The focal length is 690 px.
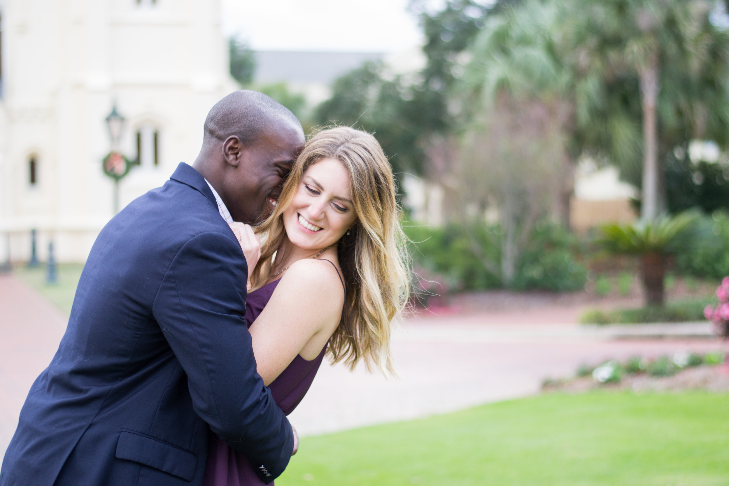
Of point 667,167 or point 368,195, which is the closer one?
point 368,195

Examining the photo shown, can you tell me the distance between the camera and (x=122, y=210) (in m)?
1.81

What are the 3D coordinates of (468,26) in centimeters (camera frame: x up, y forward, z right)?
(917, 2928, 439)

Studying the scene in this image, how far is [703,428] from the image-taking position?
225 inches

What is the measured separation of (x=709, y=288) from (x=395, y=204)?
18.3 meters

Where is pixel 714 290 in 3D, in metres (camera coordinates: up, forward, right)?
(-1.23, 17.84, 9.03)

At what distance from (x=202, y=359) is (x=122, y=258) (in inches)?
12.8

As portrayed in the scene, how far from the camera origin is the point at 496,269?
20.0 meters

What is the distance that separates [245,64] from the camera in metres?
45.8

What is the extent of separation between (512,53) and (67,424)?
20.4 m

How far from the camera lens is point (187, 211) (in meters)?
1.76

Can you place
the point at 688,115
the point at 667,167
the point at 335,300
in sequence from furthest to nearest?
1. the point at 667,167
2. the point at 688,115
3. the point at 335,300

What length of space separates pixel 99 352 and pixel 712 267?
20.1m

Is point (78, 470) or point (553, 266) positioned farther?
point (553, 266)

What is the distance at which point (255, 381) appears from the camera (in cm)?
171

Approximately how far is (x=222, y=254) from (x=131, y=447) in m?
0.52

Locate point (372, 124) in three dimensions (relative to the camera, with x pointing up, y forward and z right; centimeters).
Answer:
(476, 2772, 33)

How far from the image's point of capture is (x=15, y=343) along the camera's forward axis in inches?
434

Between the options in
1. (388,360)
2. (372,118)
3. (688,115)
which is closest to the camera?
(388,360)

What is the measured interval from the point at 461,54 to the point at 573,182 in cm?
1103

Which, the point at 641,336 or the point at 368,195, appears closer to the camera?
the point at 368,195

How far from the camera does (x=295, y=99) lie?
4594 centimetres

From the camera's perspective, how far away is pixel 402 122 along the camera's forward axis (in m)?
28.6
